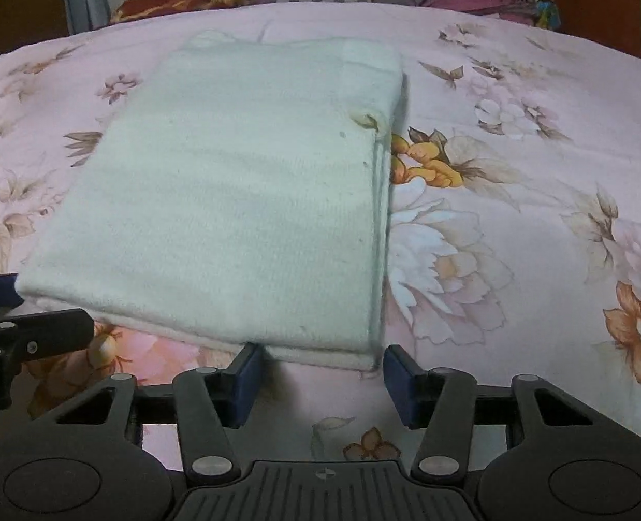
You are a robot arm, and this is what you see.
what's the real distance the spot at <350, 392> to the spot at <152, 225>
(in inches) Round it. Return JSON.
=> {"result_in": 5}
Which is farther away in this picture, the spot at <206, 252> or the spot at <130, 177>? Return JSON.
=> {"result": "spot at <130, 177>"}
I'm wondering how far the spot at <40, 90> is from the spot at <130, 177>. (in inches) Round it. Return JSON.
=> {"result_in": 11}
Quick one: depth of the spot at <152, 225>? (in inches) Round it. Return JSON.
=> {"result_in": 7}
How far is the spot at <350, 392> from me, looking through this camera? (in inches) Round it. Return JSON.
=> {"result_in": 6}
Which of these two is further from the camera: the spot at <134, 30>, the spot at <102, 471>? Return JSON.
=> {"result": "spot at <134, 30>"}
Along the viewing direction, how far away is the spot at <40, 90>? (in inches) Round it. Return JSON.
=> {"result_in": 13}
